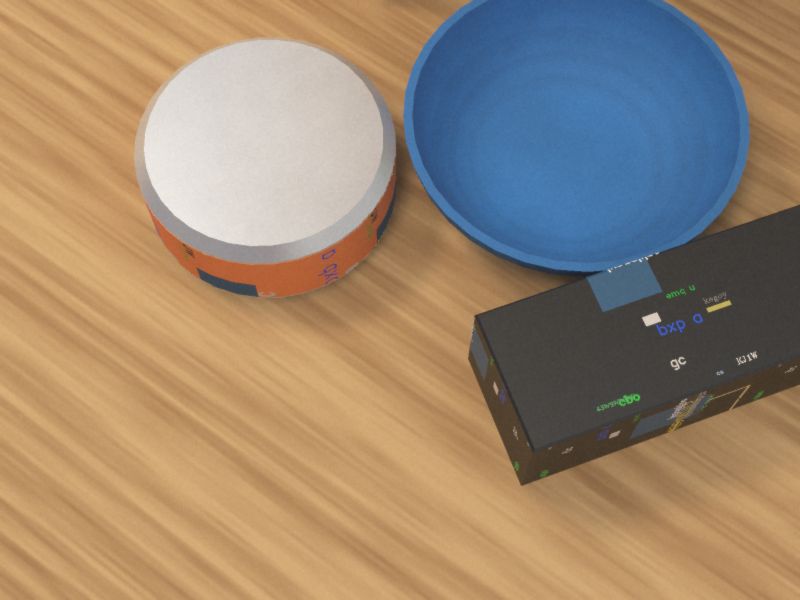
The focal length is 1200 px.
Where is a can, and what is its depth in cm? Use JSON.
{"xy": [268, 166], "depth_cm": 38.2}
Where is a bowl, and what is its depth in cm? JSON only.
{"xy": [575, 129], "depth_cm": 42.4}
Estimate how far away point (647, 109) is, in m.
0.424
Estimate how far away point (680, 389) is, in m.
0.349
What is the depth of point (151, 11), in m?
0.449
